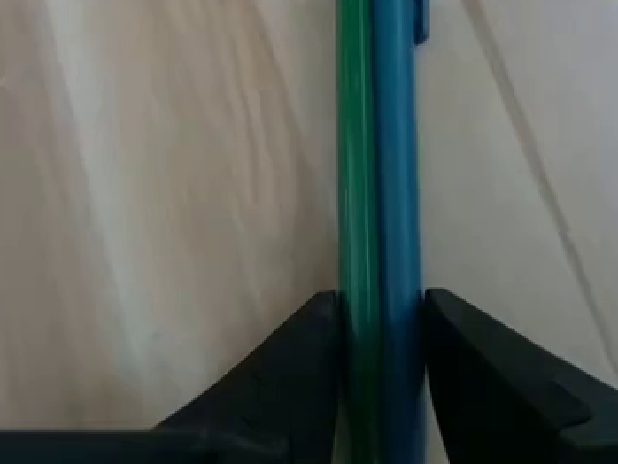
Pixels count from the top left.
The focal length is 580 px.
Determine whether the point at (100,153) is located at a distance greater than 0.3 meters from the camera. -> Nope.
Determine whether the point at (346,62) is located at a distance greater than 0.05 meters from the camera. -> Yep.
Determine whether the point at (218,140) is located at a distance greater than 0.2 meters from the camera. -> Nope.
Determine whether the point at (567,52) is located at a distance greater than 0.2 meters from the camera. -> Nope.
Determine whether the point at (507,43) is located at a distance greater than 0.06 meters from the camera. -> Yep.
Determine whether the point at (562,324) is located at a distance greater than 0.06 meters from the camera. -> Yep.
